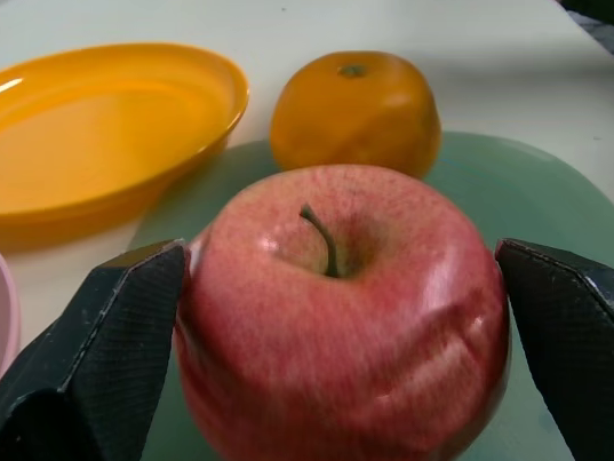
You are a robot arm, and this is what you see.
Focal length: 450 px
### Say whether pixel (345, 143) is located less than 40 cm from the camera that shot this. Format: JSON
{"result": true}

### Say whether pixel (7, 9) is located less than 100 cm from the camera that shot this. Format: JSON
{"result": true}

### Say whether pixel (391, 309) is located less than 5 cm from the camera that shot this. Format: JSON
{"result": false}

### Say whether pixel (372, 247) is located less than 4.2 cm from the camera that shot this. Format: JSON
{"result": false}

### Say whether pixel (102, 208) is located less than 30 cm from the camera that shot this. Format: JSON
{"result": true}

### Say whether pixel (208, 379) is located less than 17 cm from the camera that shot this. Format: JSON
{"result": true}

